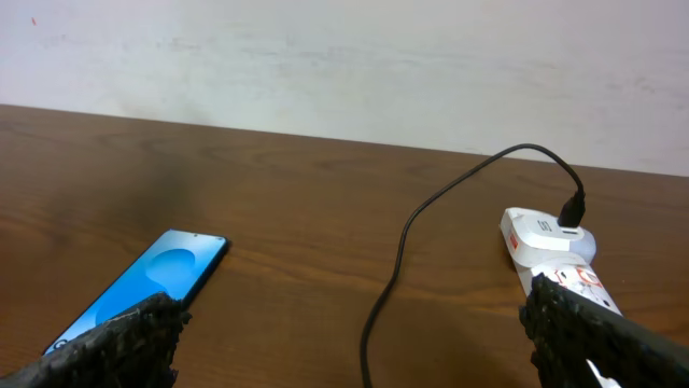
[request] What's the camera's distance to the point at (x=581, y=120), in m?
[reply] 0.525 m.
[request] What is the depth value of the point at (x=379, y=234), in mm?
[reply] 396 mm.
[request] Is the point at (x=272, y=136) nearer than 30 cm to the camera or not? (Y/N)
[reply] N.
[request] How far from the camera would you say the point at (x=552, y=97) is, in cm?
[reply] 51.6 cm.
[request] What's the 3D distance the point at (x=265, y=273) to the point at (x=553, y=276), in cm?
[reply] 26.3 cm.
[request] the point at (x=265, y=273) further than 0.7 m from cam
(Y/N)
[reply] N.
